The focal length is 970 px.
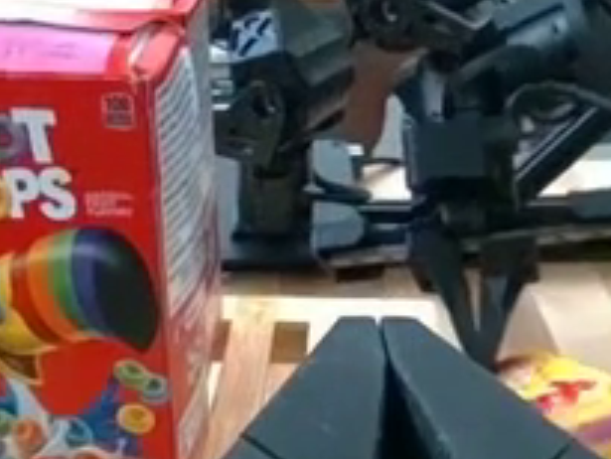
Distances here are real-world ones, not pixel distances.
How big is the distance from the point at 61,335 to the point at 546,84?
408mm

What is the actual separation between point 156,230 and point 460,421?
140 millimetres

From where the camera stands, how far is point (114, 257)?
0.700 ft

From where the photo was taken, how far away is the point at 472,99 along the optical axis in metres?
0.57

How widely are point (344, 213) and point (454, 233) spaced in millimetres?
191

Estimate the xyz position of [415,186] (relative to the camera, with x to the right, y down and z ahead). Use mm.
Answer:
(64, -26, 564)

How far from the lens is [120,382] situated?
228 millimetres

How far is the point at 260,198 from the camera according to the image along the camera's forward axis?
69.9cm

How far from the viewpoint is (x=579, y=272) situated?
705 millimetres

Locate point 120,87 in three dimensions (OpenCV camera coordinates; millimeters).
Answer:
(-38, -29, 196)

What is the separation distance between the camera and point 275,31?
0.62m

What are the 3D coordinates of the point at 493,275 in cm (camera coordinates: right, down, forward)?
(10.6, 2.6, 54.9)

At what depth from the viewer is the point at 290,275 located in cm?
71.1

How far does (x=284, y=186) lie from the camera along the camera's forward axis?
2.274 ft

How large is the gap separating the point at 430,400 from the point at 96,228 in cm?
14.1

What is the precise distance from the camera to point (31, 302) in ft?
0.72
